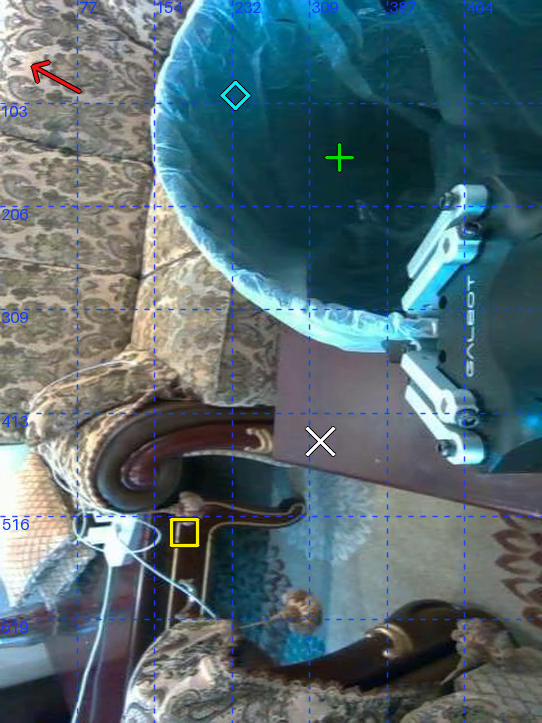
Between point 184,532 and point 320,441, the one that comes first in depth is point 320,441.
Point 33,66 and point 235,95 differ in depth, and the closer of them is point 235,95.
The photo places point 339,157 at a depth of 12.1in.
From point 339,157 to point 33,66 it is 71.3in.
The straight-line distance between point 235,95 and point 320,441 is 21.4in.
